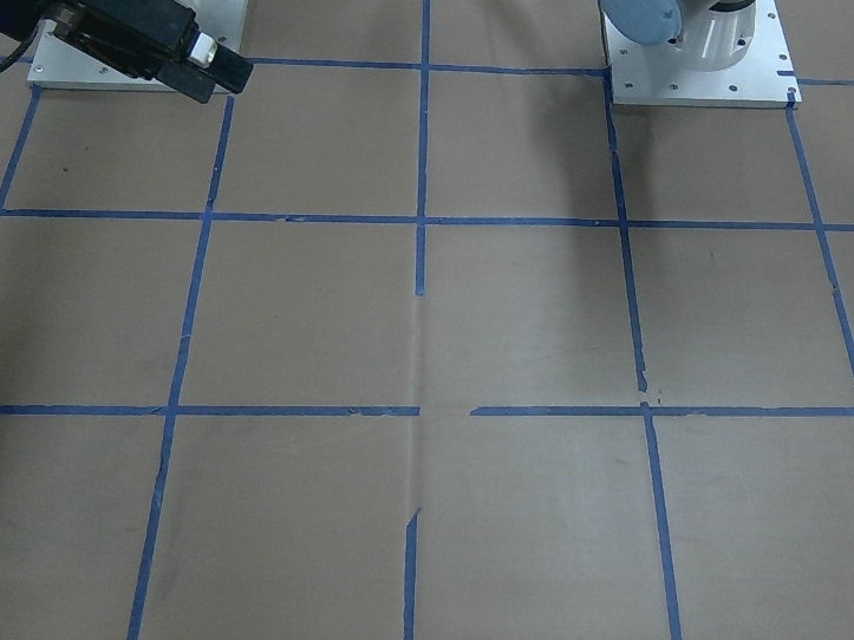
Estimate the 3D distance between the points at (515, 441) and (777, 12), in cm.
74.5
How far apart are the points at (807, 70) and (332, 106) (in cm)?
64.1
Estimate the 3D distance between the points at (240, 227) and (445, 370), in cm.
29.9
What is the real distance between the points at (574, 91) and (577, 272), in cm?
27.7
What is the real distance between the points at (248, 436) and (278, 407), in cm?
4.0
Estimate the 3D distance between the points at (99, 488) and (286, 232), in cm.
33.5
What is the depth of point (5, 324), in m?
0.881
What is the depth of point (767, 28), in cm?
114.1
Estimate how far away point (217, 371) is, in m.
0.866
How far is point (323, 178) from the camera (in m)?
0.993
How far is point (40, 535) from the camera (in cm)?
77.3
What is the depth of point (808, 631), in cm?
76.4
